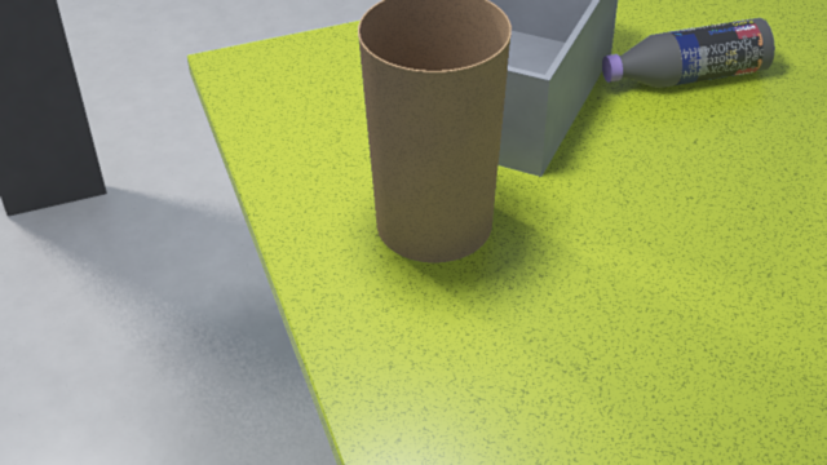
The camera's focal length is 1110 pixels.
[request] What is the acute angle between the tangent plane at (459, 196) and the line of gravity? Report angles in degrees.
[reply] 2
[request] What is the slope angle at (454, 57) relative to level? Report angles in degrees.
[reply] 88
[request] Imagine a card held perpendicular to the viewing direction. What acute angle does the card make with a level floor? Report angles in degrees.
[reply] 48
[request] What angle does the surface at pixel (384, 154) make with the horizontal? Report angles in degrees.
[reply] 88
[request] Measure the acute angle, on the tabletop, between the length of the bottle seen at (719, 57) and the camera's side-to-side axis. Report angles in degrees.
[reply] 14
